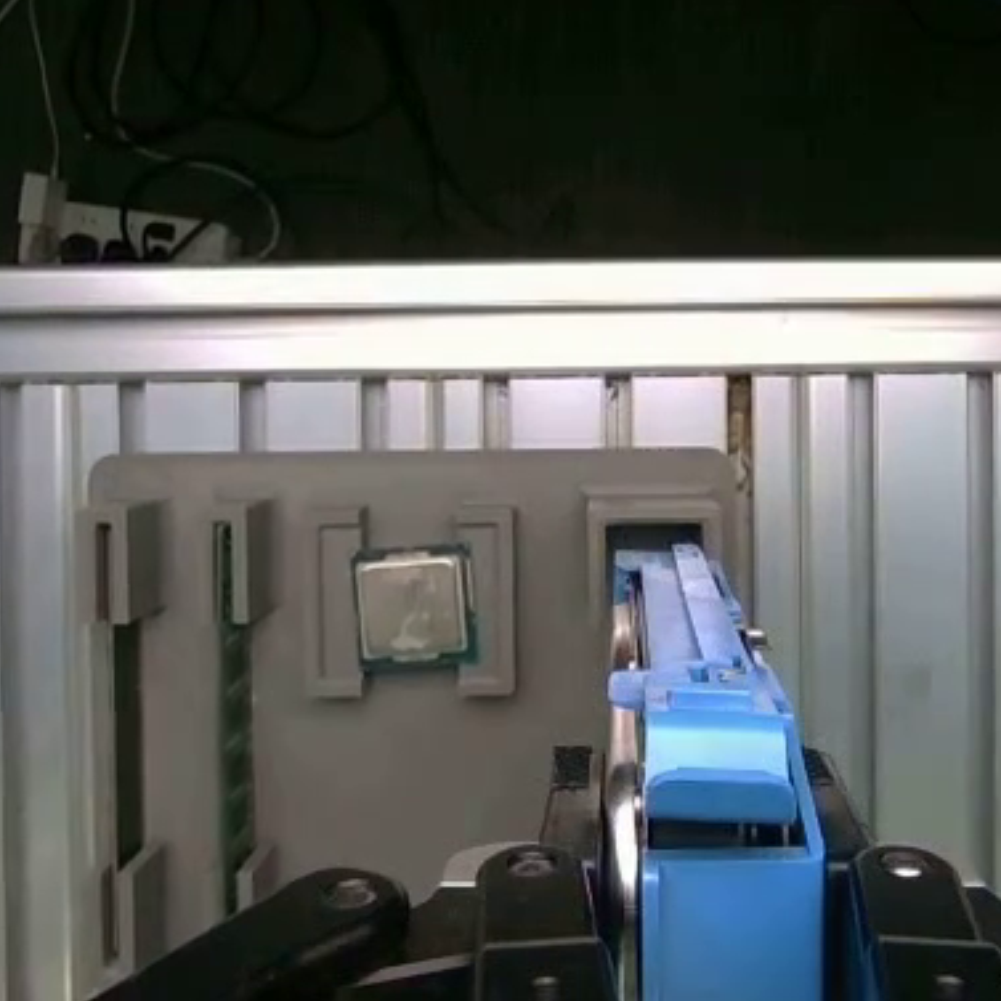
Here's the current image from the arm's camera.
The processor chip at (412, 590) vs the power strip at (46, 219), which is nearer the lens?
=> The processor chip
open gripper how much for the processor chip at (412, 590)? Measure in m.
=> 0.034 metres
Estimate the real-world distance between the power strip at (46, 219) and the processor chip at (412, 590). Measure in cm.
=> 102.1 centimetres
